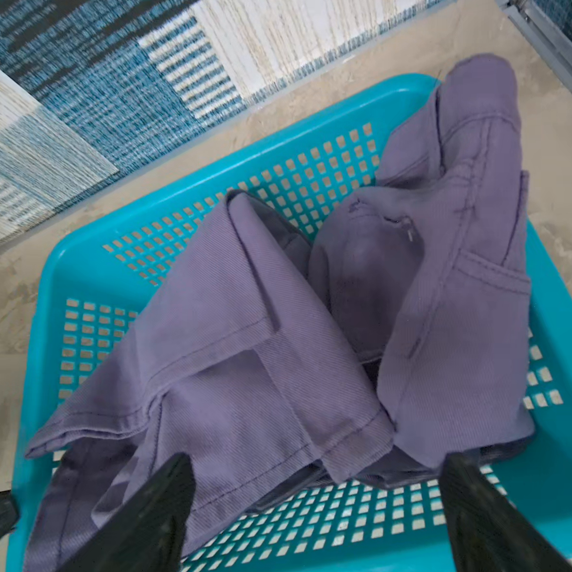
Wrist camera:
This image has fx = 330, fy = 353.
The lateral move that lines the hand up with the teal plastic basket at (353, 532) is 18 mm to the right.
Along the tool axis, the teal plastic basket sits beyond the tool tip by 38 mm.
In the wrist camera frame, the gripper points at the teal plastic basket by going down.
